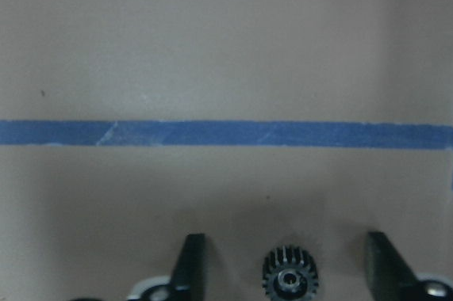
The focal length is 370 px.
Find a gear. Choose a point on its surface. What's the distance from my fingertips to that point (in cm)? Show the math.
Where the fingertips would meet: at (284, 248), depth ≈ 16.0 cm
Gear: at (289, 272), depth ≈ 14.4 cm
Ahead = object depth - fingertip depth = 14.4 - 16.0 = -1.6 cm
Right of the fingertips ≈ 0.1 cm
Down from the fingertips ≈ 0.3 cm
Straight-line distance = √(ahead² + right² + down²) = √((-1.6)² + 0.1² + 0.3²) = 1.6 cm
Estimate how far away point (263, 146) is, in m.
0.14
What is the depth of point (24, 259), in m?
0.15
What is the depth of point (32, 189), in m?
0.15
